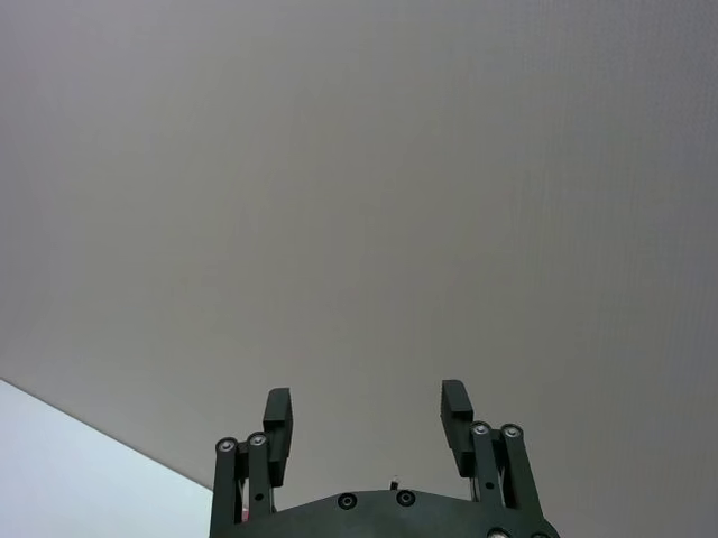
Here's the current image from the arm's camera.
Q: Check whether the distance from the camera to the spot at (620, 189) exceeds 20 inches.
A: no
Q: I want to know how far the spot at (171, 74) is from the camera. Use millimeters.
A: Looks like 347 millimeters.
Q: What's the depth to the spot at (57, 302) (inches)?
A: Approximately 20.2 inches.
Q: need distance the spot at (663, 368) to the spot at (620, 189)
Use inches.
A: The distance is about 3.5 inches.
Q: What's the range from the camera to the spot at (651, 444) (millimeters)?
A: I'd estimate 219 millimeters.
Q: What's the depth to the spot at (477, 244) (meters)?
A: 0.246 meters from the camera.
